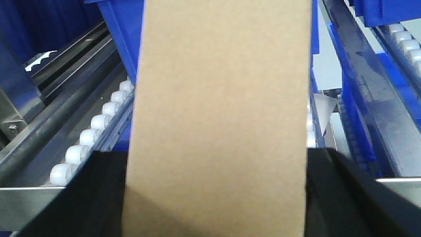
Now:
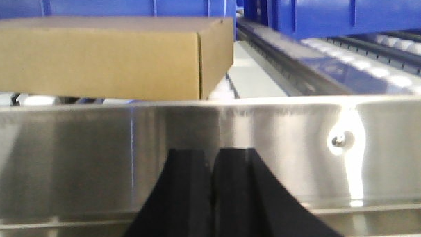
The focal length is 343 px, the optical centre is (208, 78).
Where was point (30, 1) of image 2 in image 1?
hidden
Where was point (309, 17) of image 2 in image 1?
[398, 3]
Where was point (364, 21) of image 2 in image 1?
out of view
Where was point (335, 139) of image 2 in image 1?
hidden
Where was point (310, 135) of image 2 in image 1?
hidden
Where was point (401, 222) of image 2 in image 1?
out of view
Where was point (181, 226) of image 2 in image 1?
on the gripper
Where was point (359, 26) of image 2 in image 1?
out of view
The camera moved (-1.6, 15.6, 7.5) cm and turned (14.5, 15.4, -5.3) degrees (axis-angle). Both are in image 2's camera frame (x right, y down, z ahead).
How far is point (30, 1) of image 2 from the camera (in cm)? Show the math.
Same point in image 1: hidden, so can't triangulate
Estimated depth ≈ 45.0 cm
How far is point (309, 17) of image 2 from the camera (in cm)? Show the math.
Same point in image 1: (398, 3)
Lens distortion: small
With the camera's turn undone = (398, 3) rotated by (-14.5, -15.4, 5.3) degrees = (290, 106)
Shift in y = 106 - 17 = 89 px
Pixels from centre = 106 - 78 = 28 px
Depth = (focal length * move down - pixels from centre * move ahead) / shift = (343 * 15.6 - 28 * 7.5) / 89 = (5350.8 - 210) / 89 = 5140.8 / 89 = 57.8 cm
